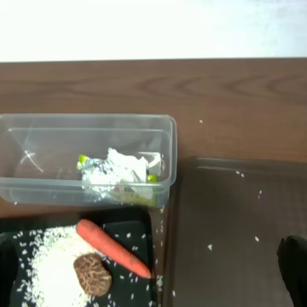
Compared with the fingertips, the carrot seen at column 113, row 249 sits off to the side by 5.3 cm to the left.
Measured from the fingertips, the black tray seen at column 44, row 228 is 40.9 cm away.
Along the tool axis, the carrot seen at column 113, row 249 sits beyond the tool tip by 23.7 cm.
